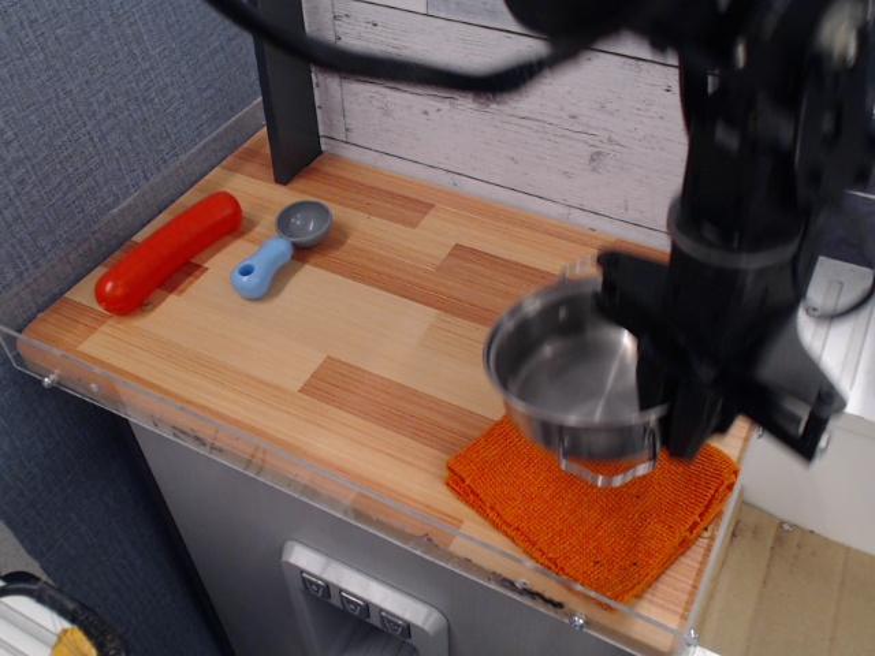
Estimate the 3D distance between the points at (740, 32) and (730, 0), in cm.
0.8
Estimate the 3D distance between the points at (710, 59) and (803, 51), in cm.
2.9
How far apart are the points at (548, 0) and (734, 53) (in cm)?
5.1
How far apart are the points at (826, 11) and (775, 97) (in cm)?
2.1
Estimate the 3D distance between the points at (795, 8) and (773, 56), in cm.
1.1
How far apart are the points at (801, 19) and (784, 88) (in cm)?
1.7
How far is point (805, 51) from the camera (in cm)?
19.1
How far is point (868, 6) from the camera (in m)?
0.20
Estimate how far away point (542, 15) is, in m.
0.16
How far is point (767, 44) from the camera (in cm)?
18.3
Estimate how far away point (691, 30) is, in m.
0.18
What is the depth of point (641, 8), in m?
0.15
